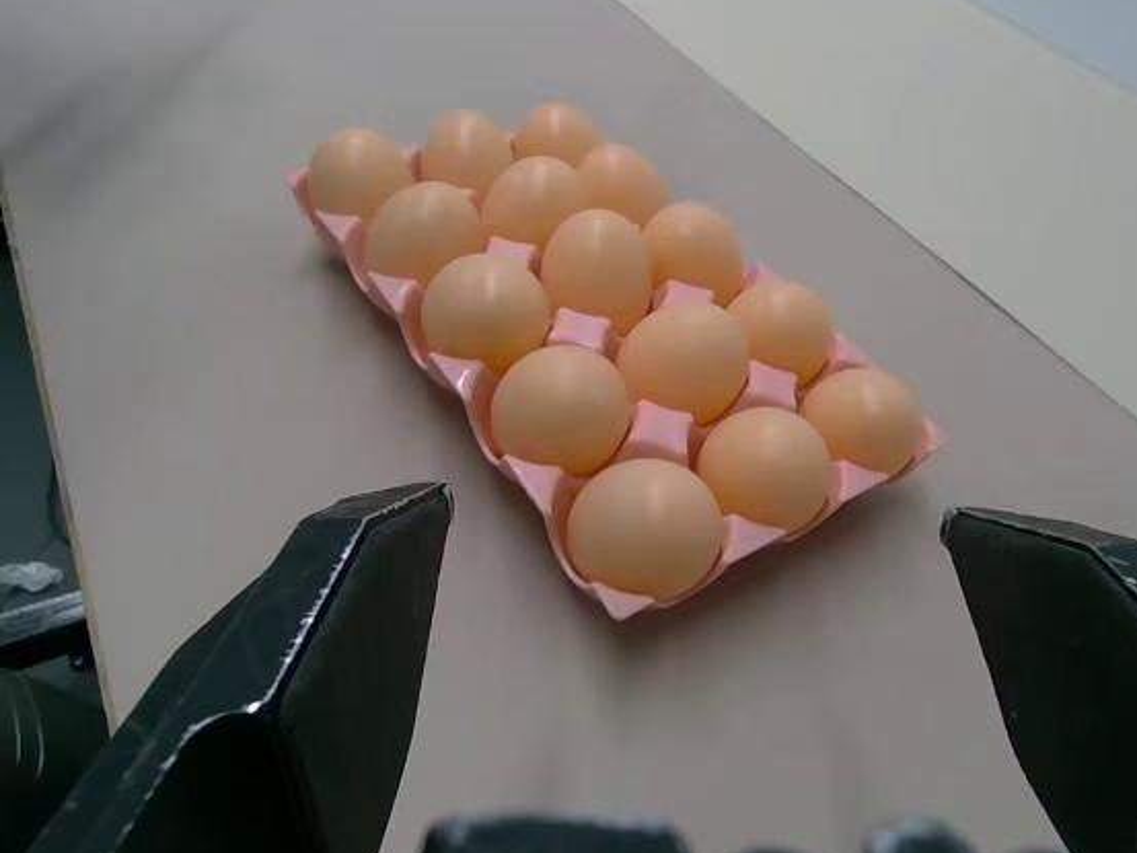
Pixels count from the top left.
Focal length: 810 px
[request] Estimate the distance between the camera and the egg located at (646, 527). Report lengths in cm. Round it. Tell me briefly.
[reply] Maybe 21 cm.
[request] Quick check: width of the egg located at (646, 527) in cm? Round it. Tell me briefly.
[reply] About 4 cm, judging by the image.
